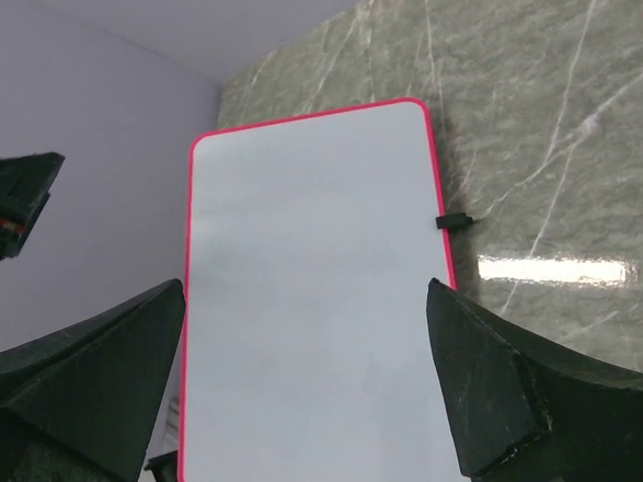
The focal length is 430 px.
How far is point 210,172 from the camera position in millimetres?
531

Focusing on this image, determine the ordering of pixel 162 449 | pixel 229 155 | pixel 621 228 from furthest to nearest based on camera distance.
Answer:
pixel 162 449 > pixel 229 155 > pixel 621 228

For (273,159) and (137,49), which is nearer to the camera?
(273,159)

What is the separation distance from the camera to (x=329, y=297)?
0.463m

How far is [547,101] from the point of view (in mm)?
421

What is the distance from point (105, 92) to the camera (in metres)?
0.831

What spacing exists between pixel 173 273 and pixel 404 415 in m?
0.645

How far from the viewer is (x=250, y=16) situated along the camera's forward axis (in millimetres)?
733

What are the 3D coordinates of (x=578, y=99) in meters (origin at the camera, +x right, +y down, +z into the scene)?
(0.241, -0.133, 0.399)

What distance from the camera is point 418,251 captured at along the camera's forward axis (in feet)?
1.461

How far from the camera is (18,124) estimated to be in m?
0.737

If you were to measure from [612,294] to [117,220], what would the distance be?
31.92 inches

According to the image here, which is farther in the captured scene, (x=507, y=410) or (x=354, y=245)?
(x=354, y=245)

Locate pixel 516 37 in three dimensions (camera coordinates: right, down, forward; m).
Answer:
(0.209, -0.218, 0.455)

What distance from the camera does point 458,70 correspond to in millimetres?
503

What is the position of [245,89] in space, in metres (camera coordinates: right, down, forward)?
(-0.156, -0.313, 0.881)

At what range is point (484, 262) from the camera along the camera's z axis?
1.456 ft

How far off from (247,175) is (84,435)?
17.67 inches

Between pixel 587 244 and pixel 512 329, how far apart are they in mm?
336

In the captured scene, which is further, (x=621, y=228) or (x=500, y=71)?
(x=500, y=71)

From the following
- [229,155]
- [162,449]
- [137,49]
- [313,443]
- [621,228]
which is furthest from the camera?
[137,49]

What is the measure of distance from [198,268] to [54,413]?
434 mm

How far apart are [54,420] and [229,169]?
0.469 meters
